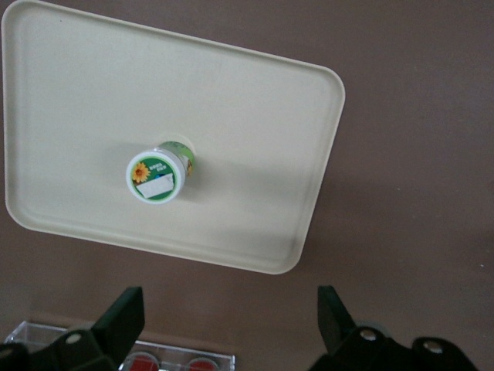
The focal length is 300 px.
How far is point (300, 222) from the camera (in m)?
0.393
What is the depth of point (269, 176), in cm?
37.6
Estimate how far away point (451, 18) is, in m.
0.331
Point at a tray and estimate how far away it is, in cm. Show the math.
Position in the image: (255, 131)
Edges: (129, 247), (179, 34)
Apparent size = √((179 − 129)² + (247 − 34)²) = 219 px
Physical size ≈ 27.5 cm
Distance = focal length × physical size / apparent size = 300 × 27.5 / 219 = 37.7 cm
